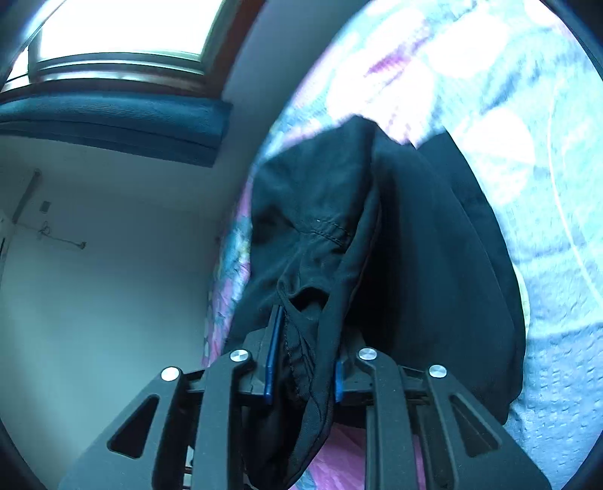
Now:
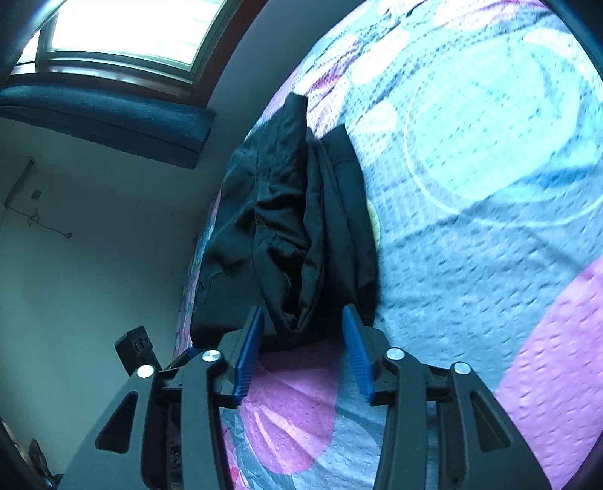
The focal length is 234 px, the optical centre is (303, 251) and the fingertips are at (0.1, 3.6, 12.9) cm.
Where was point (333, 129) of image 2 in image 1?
[432, 138]
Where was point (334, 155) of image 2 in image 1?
[454, 184]
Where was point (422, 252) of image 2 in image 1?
[575, 355]
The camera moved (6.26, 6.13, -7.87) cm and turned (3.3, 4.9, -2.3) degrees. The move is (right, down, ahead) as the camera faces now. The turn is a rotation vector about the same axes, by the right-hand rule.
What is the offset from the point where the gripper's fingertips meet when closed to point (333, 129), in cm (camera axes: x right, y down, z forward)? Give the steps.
In image 1: (432, 138)
Lens distortion: too large to triangulate
Estimated depth ≈ 23.8 cm
Right of the camera ≈ 3.4 cm
Down from the camera ≈ -13.9 cm
Offset = (right, down, depth) − fingertips = (3.4, -13.9, 23.8) − (0.1, 3.6, 12.9) = (3.3, -17.5, 10.9) cm
Would closing now pinch that exact spot? no
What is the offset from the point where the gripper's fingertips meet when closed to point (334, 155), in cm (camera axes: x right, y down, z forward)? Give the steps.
In image 1: (454, 184)
Lens distortion: too large to triangulate
Estimated depth ≈ 21.7 cm
Right of the camera ≈ 3.0 cm
Down from the camera ≈ -9.6 cm
Offset = (right, down, depth) − fingertips = (3.0, -9.6, 21.7) − (0.1, 3.6, 12.9) = (2.9, -13.2, 8.8) cm
Would closing now pinch that exact spot? no
